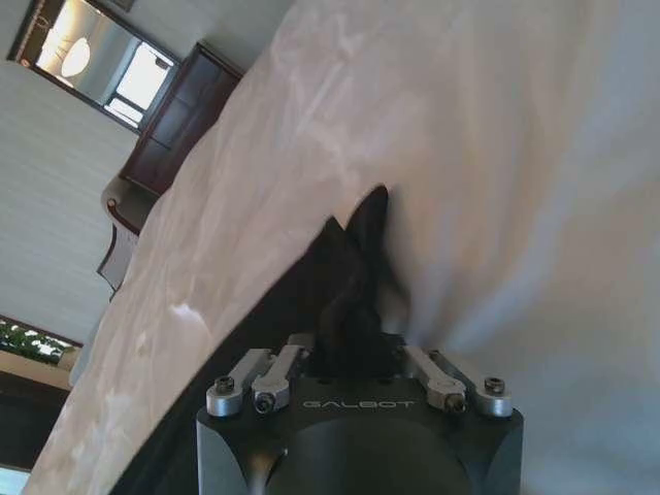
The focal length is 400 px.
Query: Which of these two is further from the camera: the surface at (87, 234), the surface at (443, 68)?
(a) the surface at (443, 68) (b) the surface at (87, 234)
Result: (b)
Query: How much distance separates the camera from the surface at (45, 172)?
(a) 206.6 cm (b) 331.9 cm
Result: (b)
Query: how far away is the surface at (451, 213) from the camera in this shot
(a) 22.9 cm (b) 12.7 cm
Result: (a)
